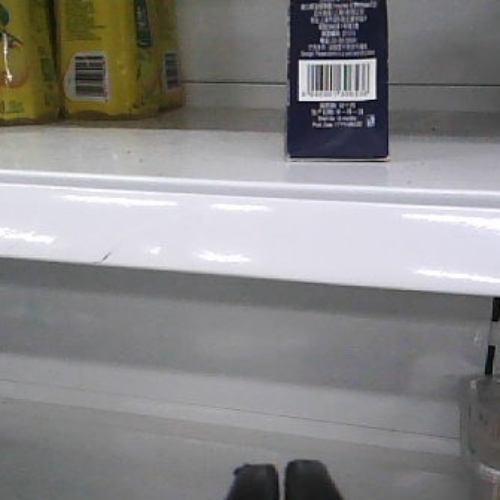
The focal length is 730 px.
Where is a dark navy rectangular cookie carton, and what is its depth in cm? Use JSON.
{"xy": [337, 36], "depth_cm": 28.3}
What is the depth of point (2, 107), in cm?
44.0
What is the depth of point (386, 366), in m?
0.639
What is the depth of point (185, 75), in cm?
59.0
